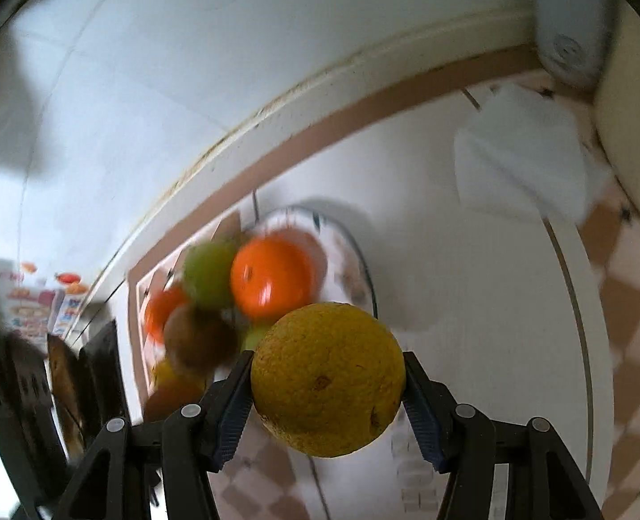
* **the yellow orange at (329, 379) distance to camera:** 8 cm.
* **depth to the plate at (356, 268):** 18 cm.
* **measured depth of point (352, 343):** 9 cm.
* **further back: point (280, 289) or point (337, 135):** Point (337, 135).
* **point (496, 277) camera depth:** 15 cm.
